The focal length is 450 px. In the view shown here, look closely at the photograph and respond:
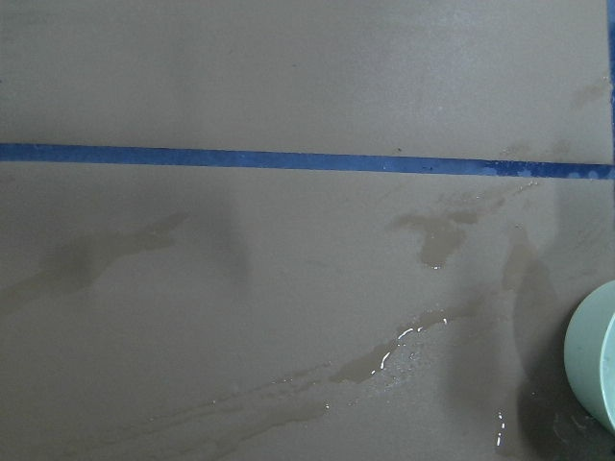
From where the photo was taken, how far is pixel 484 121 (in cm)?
28.8

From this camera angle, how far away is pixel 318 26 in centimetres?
27.4

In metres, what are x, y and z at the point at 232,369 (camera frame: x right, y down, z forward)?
(-0.044, 0.079, 0.260)

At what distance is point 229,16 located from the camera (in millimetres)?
266

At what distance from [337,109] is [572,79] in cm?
16.3

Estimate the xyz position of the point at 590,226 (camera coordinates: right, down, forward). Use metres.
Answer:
(0.188, -0.005, 0.297)

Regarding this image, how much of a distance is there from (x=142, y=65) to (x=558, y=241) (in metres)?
0.282

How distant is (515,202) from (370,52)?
13.4 centimetres

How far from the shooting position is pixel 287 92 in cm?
27.0

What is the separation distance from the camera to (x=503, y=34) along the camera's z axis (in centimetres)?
29.2

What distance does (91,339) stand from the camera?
249 mm

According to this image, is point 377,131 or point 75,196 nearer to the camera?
point 75,196

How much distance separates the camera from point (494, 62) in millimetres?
291

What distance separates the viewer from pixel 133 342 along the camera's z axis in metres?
0.252

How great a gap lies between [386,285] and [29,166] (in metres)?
0.216

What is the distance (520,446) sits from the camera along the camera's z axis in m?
0.285

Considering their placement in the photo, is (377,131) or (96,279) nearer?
(96,279)

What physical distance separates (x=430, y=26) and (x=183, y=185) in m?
0.185

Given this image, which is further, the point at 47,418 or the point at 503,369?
the point at 503,369

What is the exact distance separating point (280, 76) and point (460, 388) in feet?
0.731

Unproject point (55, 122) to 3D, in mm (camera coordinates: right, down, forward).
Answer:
(-141, -62, 250)
